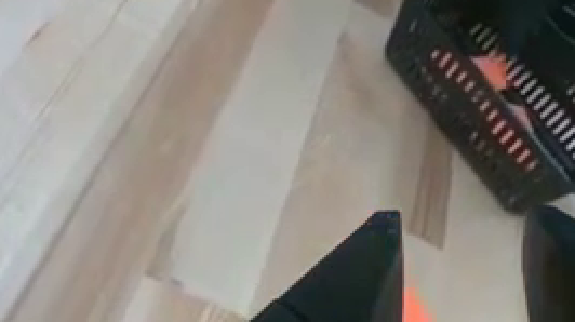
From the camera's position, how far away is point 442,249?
358 millimetres

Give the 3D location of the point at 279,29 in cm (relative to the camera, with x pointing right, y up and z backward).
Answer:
(-0.3, 7.6, -40.2)

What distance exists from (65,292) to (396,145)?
0.623 feet

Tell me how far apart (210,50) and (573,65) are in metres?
0.19

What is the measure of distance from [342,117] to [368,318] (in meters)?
0.32

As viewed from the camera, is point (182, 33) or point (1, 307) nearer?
point (1, 307)

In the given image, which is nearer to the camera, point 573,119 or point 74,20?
point 74,20

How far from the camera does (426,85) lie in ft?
1.34

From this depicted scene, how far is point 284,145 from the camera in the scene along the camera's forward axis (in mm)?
355

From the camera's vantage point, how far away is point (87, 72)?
33.1 centimetres

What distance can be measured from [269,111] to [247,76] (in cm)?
2.3

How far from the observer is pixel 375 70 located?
419 mm

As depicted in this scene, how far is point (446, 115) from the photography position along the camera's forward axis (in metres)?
0.40

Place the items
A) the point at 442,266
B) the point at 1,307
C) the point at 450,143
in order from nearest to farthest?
the point at 1,307 < the point at 442,266 < the point at 450,143

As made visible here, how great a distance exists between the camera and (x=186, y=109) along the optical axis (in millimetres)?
342

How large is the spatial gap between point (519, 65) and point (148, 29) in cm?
23.0

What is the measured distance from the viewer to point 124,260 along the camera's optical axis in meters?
0.29

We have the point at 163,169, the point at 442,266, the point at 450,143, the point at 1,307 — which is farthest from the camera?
the point at 450,143

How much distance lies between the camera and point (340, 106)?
0.39m

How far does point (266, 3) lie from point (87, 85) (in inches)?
4.99

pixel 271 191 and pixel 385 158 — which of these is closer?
pixel 271 191

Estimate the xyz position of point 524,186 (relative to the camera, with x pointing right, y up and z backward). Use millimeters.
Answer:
(133, -15, -379)

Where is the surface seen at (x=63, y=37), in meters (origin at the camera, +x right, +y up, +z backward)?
(-0.100, 0.057, -0.336)
